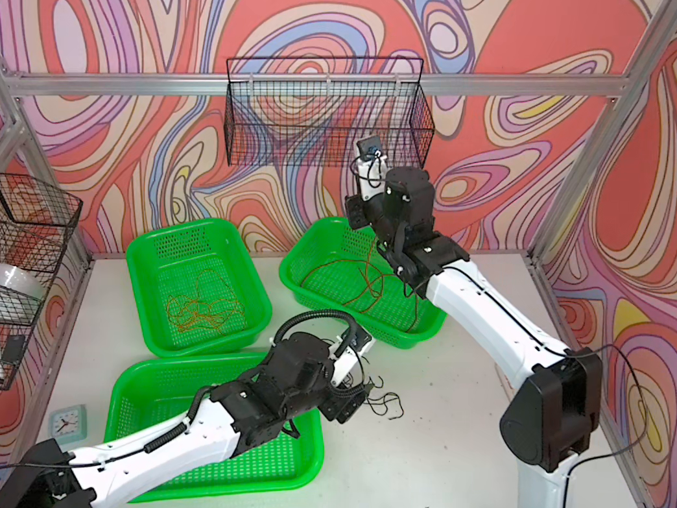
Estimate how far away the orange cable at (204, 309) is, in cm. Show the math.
Edge pixels: (178, 328), (231, 290)
Real size ≈ 15.6 cm
Size in the image = sqrt((231 - 178)^2 + (328 - 290)^2) = 65 px
Focal length ≈ 480 px
Depth = focal length * real size / size in the image = 480 * 15.6 / 65 = 115.2 cm
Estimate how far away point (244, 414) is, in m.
0.565
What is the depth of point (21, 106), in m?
0.942
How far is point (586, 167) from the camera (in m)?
1.080
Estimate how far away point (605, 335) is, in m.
1.023
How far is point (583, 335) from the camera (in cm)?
110.4
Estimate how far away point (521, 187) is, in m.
1.155
